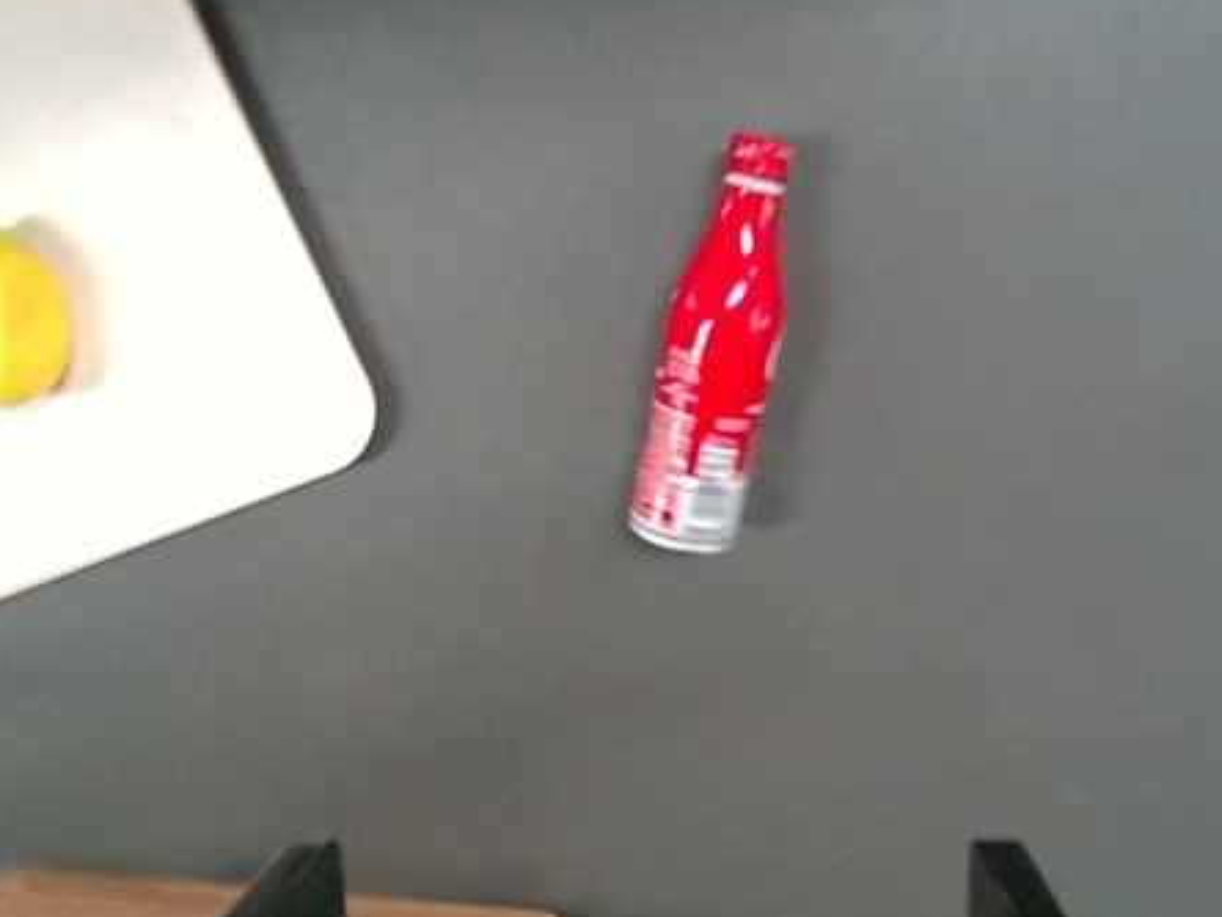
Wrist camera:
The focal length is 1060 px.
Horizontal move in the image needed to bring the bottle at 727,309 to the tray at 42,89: left.
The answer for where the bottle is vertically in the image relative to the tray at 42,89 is down.
